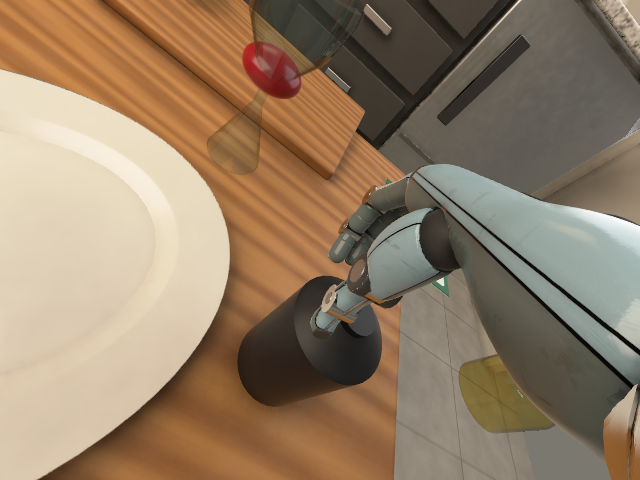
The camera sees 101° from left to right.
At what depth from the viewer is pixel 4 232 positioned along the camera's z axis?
0.804 feet

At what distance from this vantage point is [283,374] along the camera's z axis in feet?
0.775

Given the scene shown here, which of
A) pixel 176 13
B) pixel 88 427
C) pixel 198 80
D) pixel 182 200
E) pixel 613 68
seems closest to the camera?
pixel 88 427

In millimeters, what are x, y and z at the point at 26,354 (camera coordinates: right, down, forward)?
(-234, 91, 212)

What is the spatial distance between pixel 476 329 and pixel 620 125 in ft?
5.328

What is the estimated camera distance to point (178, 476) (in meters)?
0.227

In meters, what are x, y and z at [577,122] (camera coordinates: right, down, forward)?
(1.481, -0.676, 1.529)

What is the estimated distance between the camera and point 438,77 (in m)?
1.570

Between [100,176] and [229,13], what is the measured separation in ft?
2.413

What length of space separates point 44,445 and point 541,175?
2.340 metres

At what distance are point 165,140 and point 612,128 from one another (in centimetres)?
223.9

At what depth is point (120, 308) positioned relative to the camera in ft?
0.864

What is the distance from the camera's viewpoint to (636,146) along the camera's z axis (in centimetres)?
206.6

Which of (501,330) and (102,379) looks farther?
(102,379)

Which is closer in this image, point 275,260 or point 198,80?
point 275,260

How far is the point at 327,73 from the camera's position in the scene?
162.5 centimetres

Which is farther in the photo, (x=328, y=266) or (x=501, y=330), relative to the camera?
(x=328, y=266)

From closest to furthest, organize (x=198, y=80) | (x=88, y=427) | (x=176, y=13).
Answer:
(x=88, y=427) → (x=198, y=80) → (x=176, y=13)

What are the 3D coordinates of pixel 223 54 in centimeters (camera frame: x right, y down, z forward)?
(-22.4, -43.1, 61.8)

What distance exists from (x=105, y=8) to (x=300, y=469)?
82.5cm

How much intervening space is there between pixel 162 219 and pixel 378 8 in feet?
5.554

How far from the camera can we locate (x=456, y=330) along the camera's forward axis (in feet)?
6.732

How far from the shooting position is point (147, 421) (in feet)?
0.771
